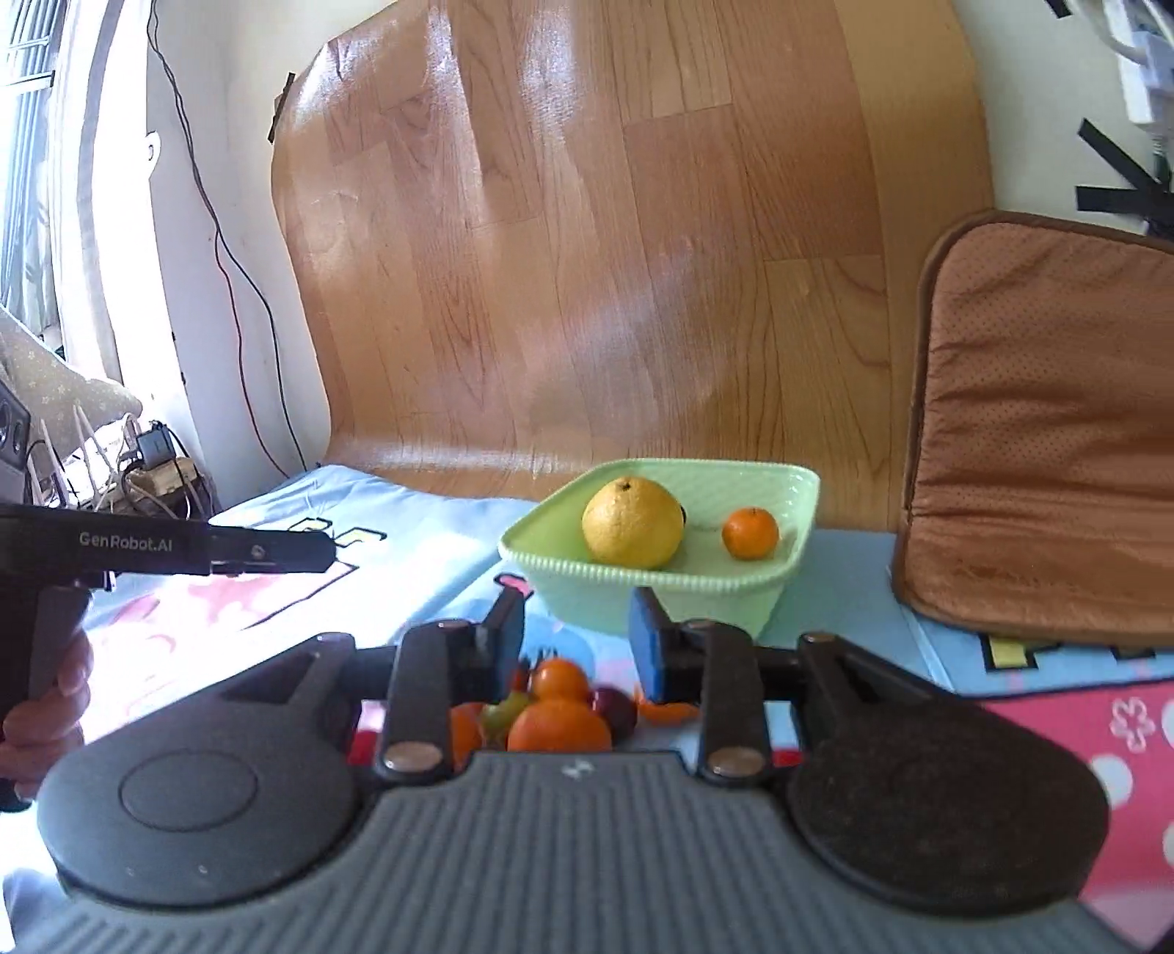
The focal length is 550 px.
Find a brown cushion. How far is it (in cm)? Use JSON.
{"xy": [1043, 441], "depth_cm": 28.6}
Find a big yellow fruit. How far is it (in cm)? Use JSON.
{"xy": [633, 523], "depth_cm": 33.3}
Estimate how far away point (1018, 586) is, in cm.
23.8
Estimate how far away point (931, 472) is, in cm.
34.5
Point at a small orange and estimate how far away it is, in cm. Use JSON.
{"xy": [750, 534], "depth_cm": 34.2}
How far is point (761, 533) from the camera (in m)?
0.340
